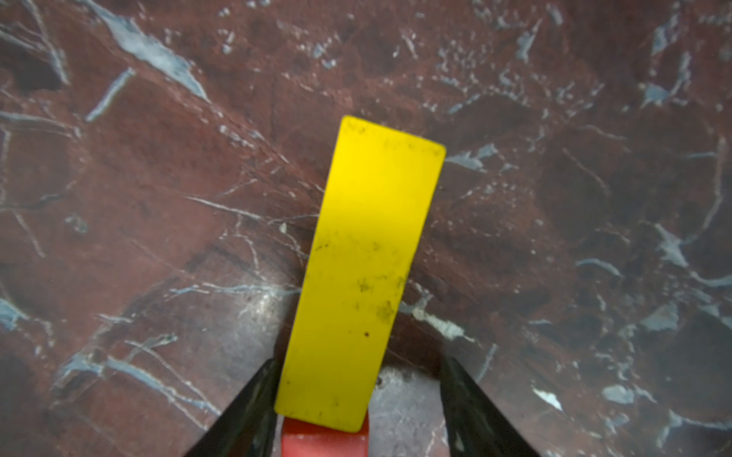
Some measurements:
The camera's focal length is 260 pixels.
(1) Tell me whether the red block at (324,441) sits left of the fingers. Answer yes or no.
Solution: yes
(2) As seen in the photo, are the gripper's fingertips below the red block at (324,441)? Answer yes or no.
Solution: no
